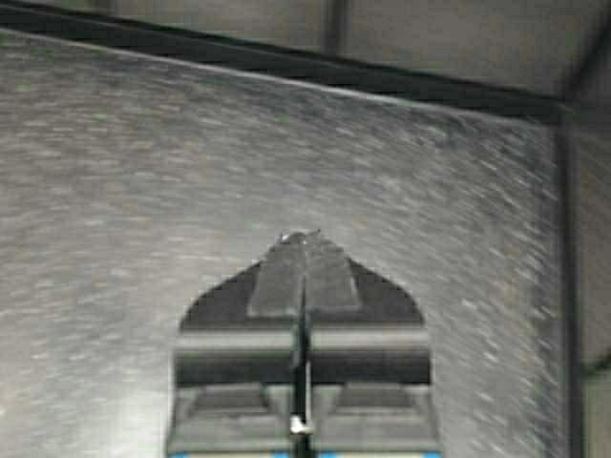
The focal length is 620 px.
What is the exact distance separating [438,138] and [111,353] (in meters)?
0.83

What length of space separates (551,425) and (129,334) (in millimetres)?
763

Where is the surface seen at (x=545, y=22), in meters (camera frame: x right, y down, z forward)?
(0.444, -0.400, 1.272)

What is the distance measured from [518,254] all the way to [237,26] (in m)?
0.82

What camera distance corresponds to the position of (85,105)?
4.602ft

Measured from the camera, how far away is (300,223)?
1264 mm

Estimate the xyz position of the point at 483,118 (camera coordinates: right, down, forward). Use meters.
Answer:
(0.360, -0.228, 1.460)

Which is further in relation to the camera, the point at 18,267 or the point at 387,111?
the point at 387,111

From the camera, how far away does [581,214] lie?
1083 mm

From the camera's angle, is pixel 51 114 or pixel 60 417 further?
pixel 51 114

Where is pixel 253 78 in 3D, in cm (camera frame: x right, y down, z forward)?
(-19.1, -32.9, 148.6)

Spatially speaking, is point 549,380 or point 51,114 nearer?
point 549,380

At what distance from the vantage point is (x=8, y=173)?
1288mm

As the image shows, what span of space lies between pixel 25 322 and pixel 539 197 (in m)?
1.04

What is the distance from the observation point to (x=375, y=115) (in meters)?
1.44

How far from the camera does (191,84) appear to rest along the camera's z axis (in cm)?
146.1

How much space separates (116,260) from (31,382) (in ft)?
0.86

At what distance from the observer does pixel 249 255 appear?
3.992 ft

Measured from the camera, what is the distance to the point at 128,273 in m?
1.18

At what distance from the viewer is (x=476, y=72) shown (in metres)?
1.42

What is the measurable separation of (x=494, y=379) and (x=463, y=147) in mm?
542
